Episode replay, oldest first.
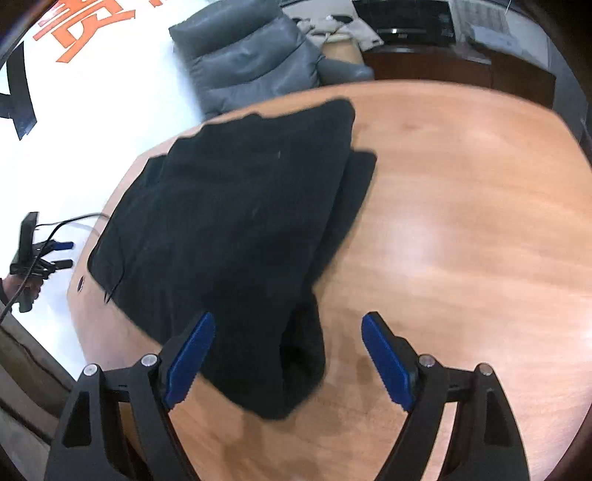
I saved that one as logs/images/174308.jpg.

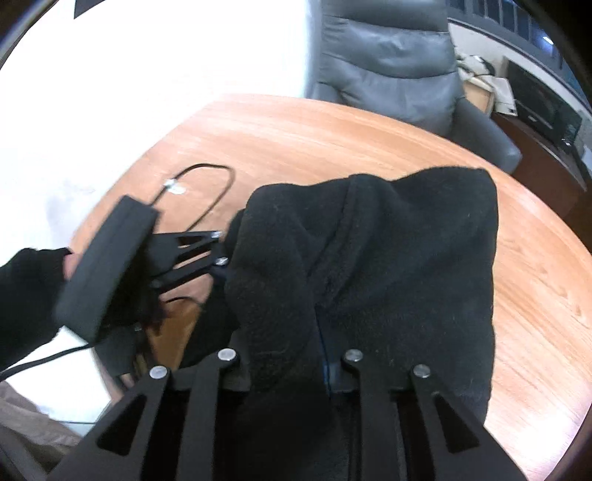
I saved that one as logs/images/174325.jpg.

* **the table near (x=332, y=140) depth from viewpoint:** 14 inches
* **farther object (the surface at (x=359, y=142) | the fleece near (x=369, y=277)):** the surface at (x=359, y=142)
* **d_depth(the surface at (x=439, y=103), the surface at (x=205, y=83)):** 4 inches
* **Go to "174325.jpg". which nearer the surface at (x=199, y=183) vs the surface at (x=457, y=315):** the surface at (x=457, y=315)
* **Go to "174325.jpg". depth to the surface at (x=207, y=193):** 14 inches
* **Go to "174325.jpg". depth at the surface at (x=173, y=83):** 18 inches
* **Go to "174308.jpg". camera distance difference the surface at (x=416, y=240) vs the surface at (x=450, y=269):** 1 inch
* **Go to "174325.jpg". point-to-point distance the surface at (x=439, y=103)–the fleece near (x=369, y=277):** 37 inches
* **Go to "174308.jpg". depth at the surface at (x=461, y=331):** 5 inches
